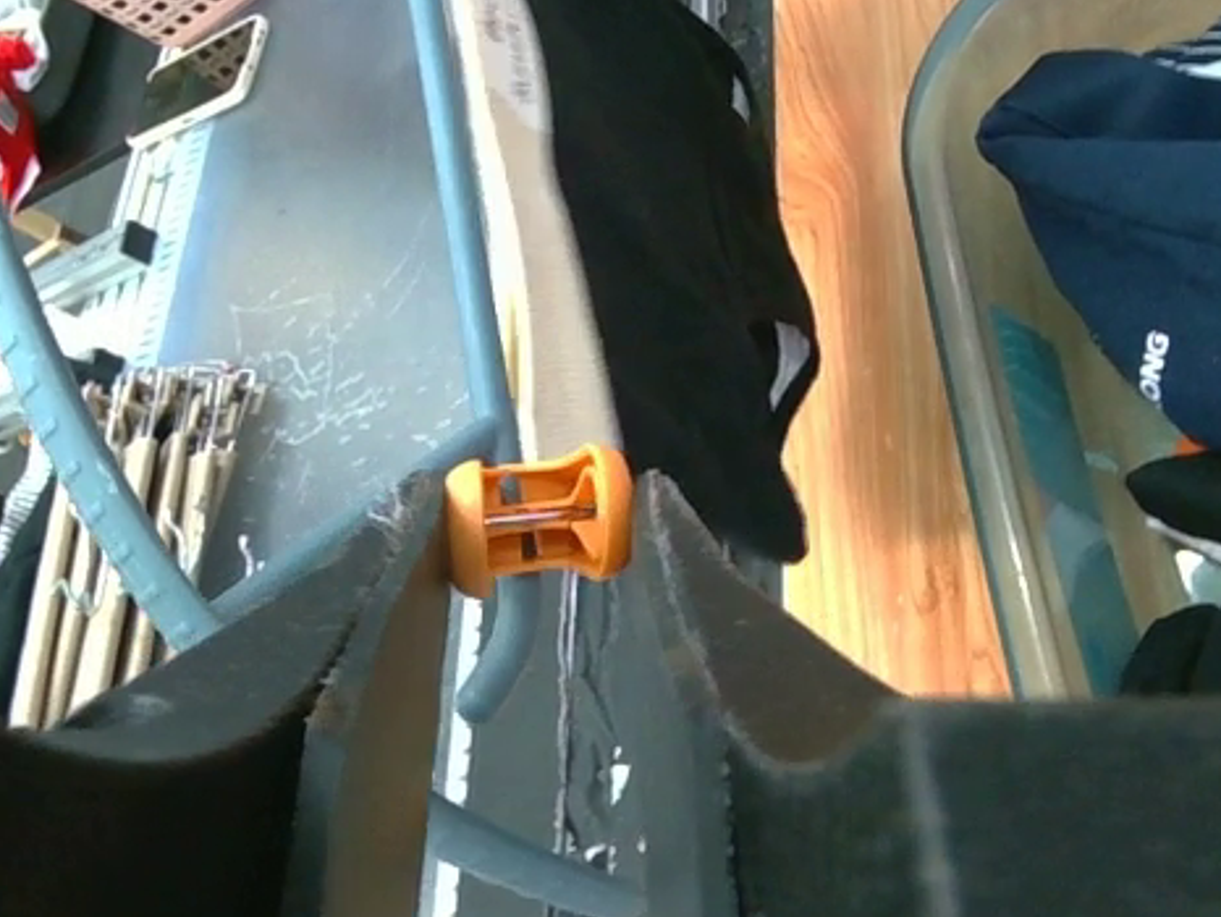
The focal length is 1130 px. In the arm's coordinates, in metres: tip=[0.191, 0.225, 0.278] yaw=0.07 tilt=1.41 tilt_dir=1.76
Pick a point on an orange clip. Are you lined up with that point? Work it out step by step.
Orange clip: pixel (538, 517)
Where the gripper would land if lowered vertically: (544, 508)
Gap right in the picture ~ 0.006 m
Gap up in the picture ~ -0.005 m
Picture right, in the arm's axes = (cos(yaw), sin(yaw)) = (cos(0.07), sin(0.07)) = (0.998, 0.070)
Picture up, in the arm's axes = (-sin(yaw), cos(yaw)) = (-0.070, 0.998)
Move = gap right * picture right + gap up * picture up = 0.006 * (0.998, 0.070) + (-0.005) * (-0.070, 0.998) = (0.006, -0.005) m
Target = tip + move = (0.191, 0.225) + (0.006, -0.005) = (0.197, 0.220) m
Distance to move = sqrt(0.006**2 + (-0.005)**2) = 0.008 m
Lined up (within 0.02 m)? 0.008 < 0.02, so yes
